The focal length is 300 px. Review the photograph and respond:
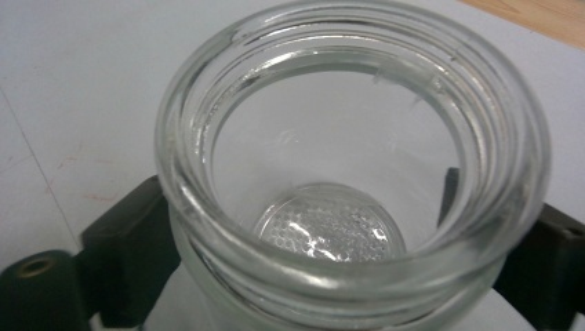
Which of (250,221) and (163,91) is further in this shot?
(163,91)

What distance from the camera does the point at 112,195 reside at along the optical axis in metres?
0.157

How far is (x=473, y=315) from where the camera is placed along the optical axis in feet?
0.382

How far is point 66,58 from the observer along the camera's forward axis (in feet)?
0.725

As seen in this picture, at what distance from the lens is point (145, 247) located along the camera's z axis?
0.221 ft

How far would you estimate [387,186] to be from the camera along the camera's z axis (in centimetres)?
15.5

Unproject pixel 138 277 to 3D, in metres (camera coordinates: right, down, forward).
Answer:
(-0.034, 0.025, 0.065)

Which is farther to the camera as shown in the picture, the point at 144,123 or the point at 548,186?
the point at 144,123

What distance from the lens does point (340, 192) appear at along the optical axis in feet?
0.483

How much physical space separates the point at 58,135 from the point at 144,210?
0.159 m

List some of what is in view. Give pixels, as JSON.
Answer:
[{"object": "clear glass jar", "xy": [331, 228]}]

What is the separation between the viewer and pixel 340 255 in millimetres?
116

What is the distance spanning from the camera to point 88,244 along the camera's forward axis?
0.059 m

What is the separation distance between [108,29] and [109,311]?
24.8 cm

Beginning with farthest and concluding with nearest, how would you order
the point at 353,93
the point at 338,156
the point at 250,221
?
the point at 353,93 → the point at 338,156 → the point at 250,221

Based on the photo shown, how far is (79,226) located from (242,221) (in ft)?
0.275

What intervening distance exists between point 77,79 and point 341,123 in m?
0.185

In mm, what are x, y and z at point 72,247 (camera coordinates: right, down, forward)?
(-105, 39, 142)
